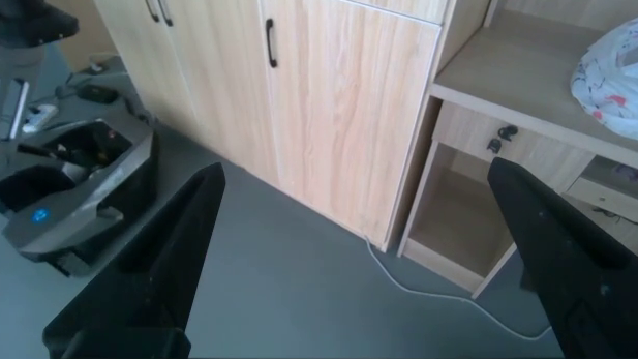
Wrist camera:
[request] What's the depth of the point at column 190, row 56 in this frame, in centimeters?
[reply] Estimated at 100.3 centimeters.
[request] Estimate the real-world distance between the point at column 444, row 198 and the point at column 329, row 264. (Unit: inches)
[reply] They're about 16.7 inches apart.
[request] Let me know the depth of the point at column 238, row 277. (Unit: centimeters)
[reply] Around 102.0 centimeters.
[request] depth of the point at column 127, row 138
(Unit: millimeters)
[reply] Roughly 1096 millimeters.
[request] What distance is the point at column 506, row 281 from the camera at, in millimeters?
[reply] Estimated at 1014 millimeters.
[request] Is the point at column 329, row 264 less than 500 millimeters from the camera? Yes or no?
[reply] No.
